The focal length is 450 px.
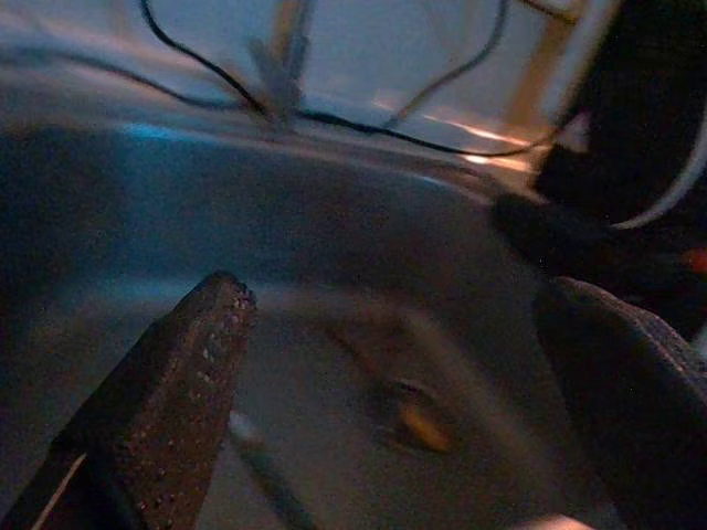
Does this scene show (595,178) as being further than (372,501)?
Yes

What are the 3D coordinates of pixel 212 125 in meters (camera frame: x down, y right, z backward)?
(-0.130, -0.132, -0.410)

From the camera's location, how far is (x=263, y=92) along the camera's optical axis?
452 millimetres

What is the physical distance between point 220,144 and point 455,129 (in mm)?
334

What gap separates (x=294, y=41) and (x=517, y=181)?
1.090 feet

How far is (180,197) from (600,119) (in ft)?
1.429

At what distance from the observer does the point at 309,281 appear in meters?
0.500

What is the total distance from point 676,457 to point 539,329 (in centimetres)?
3.9

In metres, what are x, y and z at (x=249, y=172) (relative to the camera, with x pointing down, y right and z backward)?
(-0.088, -0.100, -0.419)

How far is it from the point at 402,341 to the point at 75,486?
0.480 metres

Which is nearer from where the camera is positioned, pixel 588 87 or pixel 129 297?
pixel 129 297

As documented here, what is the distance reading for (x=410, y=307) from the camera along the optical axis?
536 mm

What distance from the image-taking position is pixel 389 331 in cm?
52.9

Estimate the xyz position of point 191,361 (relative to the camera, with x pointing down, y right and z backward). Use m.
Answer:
(0.015, -0.026, -0.071)

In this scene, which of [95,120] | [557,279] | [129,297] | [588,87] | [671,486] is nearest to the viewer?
[671,486]

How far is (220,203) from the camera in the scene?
1.374 ft

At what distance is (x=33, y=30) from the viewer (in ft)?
1.226

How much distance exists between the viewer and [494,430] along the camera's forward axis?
45.4 cm

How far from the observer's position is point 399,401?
45.8cm

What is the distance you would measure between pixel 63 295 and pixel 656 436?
0.418 m

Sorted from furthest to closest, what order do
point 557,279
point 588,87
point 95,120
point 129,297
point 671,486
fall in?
point 588,87 → point 129,297 → point 95,120 → point 557,279 → point 671,486

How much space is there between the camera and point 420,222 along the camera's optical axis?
506 millimetres

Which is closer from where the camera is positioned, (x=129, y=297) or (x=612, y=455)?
(x=612, y=455)
